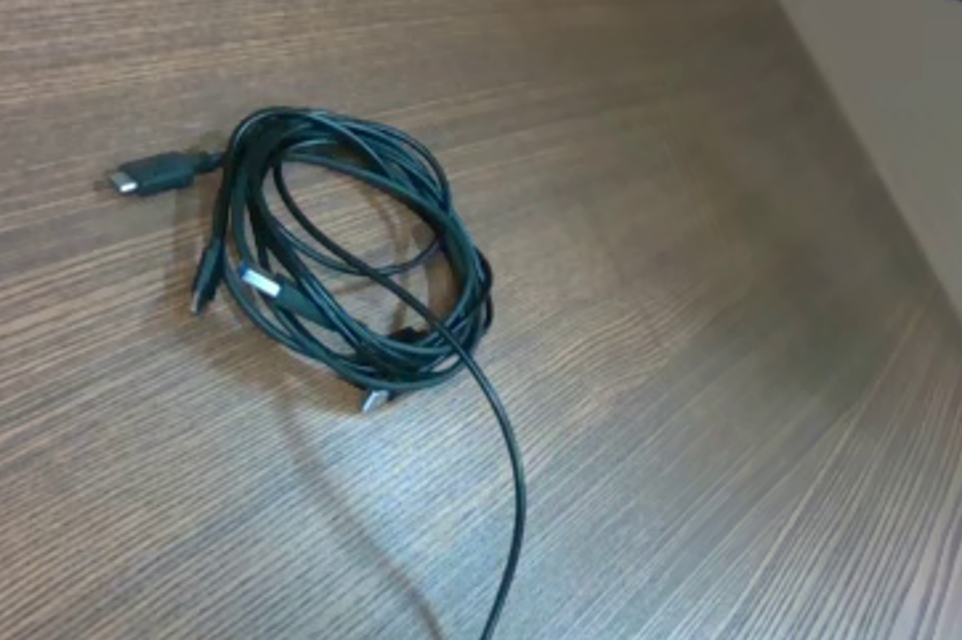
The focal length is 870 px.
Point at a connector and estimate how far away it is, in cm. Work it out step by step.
Pixel: (163, 173)
Opposite edges: (113, 183), (220, 161)
Span in the image = √((220 − 113)² + (183 − 161)²) = 109 px
Actual span ≈ 4.0 cm
Depth = focal length × actual span ÷ span in the image = 870 × 4.0 ÷ 109 = 31.9 cm
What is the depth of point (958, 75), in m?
0.750
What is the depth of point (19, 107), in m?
0.278
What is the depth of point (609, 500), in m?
0.400
